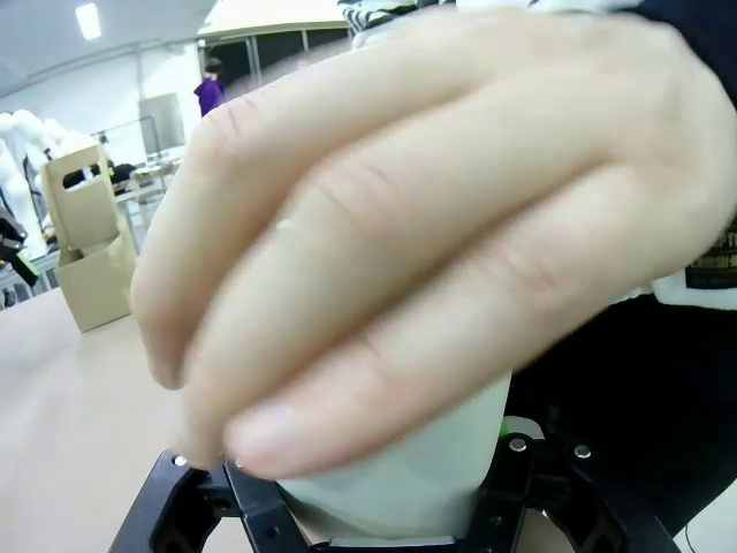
From the viewpoint of this photo, the point at x=283, y=266 is 69 millimetres away.
The scene depth at the point at x=426, y=309 is 69 millimetres.
The camera is separated from the point at x=382, y=144 by 68 millimetres.
Looking at the point at x=538, y=57 and the point at x=538, y=514, the one further back is the point at x=538, y=514.
